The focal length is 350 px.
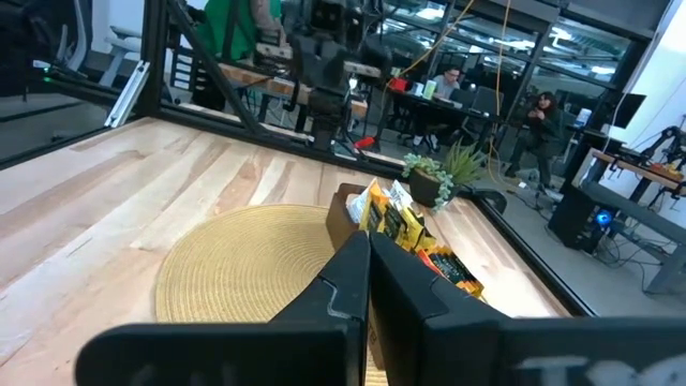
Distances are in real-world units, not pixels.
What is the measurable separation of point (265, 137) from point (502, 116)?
3.747 m

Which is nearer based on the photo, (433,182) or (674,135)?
(433,182)

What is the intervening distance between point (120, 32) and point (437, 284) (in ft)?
2.846

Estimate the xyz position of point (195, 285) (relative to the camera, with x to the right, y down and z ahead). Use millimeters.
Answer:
(-129, 84, 309)

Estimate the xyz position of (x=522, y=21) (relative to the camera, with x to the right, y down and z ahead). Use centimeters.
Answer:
(196.3, -183.5, 373.6)

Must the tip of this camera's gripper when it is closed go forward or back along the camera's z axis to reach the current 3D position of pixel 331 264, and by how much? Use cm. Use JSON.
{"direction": "back", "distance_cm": 2.8}

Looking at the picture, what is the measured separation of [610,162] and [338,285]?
157.03 inches

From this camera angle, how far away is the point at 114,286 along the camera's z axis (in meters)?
0.288

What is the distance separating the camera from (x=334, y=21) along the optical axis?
469 mm

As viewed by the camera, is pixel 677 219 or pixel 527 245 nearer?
pixel 527 245

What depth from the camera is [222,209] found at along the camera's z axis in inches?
17.76

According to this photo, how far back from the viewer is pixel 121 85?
0.710m

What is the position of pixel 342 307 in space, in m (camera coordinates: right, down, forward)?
(0.000, 0.020, 0.062)

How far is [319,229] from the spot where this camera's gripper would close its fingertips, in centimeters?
36.4

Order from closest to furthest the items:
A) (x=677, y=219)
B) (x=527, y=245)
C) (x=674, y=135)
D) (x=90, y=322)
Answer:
(x=90, y=322), (x=527, y=245), (x=677, y=219), (x=674, y=135)

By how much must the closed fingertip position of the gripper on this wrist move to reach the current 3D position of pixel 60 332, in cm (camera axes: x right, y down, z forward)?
(-20.5, 7.9, 13.0)

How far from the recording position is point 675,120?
3.351m

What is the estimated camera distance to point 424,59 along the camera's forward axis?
387.9 cm

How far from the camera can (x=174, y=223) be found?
395 mm

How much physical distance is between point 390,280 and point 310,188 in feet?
1.709

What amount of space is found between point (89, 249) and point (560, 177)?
4146 millimetres

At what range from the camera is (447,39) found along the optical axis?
3.817 metres

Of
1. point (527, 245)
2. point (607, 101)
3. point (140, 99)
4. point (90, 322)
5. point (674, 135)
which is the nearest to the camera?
point (90, 322)

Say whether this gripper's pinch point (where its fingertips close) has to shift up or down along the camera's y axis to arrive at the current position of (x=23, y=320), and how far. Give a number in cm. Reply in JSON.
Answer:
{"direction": "down", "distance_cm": 7.1}

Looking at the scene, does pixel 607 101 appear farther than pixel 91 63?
Yes

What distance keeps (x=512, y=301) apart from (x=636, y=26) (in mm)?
4713

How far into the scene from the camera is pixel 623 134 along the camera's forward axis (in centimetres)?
359.0
